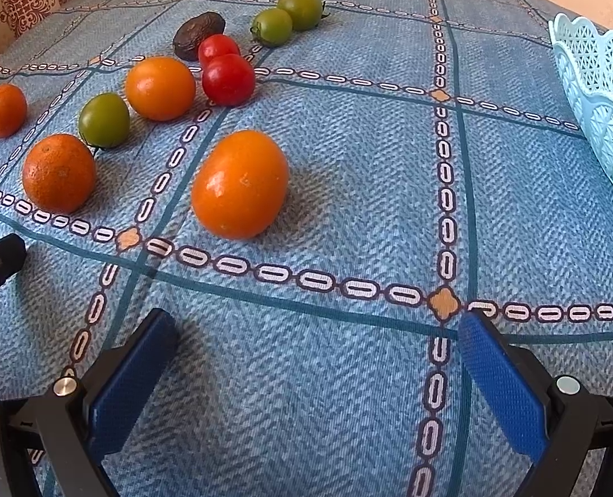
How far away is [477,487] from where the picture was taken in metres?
0.08

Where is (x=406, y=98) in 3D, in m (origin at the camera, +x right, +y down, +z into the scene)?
(0.057, -0.085, 0.179)

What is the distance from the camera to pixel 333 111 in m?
0.17

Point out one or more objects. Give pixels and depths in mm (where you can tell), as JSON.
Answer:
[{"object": "lone orange", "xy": [3, 110]}, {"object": "smooth orange fruit", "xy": [240, 183], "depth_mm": 110}]

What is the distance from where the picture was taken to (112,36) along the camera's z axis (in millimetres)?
232

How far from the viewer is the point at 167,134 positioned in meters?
0.17

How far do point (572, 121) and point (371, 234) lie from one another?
6.92 inches

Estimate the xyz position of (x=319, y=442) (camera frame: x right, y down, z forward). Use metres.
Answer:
(0.004, 0.060, 0.095)

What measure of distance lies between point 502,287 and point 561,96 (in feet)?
0.59

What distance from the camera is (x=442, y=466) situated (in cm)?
8.9

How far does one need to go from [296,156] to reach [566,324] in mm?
141

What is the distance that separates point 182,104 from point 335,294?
12.5 cm

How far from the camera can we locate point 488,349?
87 millimetres

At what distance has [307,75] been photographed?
19.1 centimetres

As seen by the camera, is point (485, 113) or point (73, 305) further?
point (485, 113)

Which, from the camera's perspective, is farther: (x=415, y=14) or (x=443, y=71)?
(x=415, y=14)

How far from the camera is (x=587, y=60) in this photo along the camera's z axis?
0.534 feet

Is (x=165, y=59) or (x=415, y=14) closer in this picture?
(x=165, y=59)
